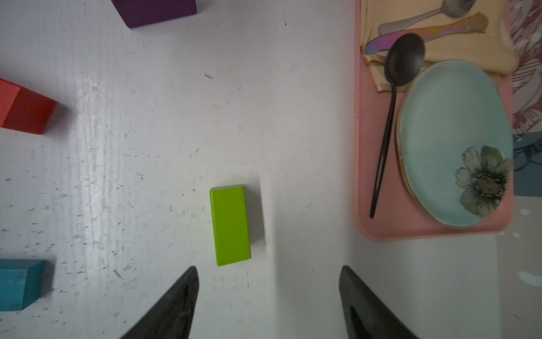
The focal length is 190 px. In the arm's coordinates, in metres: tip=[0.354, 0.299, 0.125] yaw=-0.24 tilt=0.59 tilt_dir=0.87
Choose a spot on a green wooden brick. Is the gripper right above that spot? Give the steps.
Green wooden brick: pixel (230, 224)
Where the gripper would land: (246, 235)
Gap right in the picture ≈ -0.014 m
Gap up in the picture ≈ 0.009 m
Picture right, in the arm's axes = (cos(yaw), sin(yaw)) = (cos(-0.24), sin(-0.24)) = (0.971, -0.238)
Picture up, in the arm's axes = (-sin(yaw), cos(yaw)) = (0.238, 0.971)
Move = gap right × picture right + gap up × picture up = -0.014 × (0.971, -0.238) + 0.009 × (0.238, 0.971) = (-0.011, 0.012) m
Goal = tip + move = (0.354, 0.299) + (-0.011, 0.012) = (0.343, 0.311) m
Distance to move = √((-0.011)² + 0.012²) = 0.016 m
Lined up (within 0.02 m)? 0.016 < 0.02, so yes
